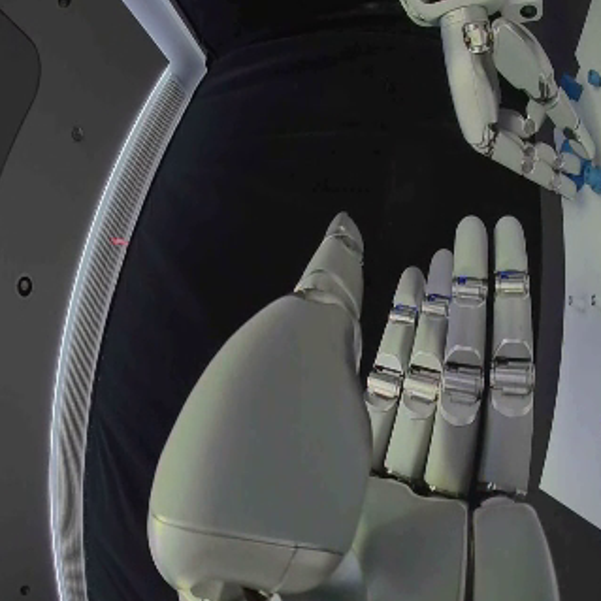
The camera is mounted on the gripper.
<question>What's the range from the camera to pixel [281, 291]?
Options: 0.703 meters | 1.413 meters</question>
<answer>0.703 meters</answer>
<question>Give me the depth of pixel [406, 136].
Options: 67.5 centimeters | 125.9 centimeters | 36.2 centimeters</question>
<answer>67.5 centimeters</answer>
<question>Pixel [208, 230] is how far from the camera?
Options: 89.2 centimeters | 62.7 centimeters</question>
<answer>89.2 centimeters</answer>
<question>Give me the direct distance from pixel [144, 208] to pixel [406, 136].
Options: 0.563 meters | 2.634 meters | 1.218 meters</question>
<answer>1.218 meters</answer>
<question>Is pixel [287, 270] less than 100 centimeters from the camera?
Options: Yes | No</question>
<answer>Yes</answer>
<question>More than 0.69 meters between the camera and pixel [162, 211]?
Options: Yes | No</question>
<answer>Yes</answer>
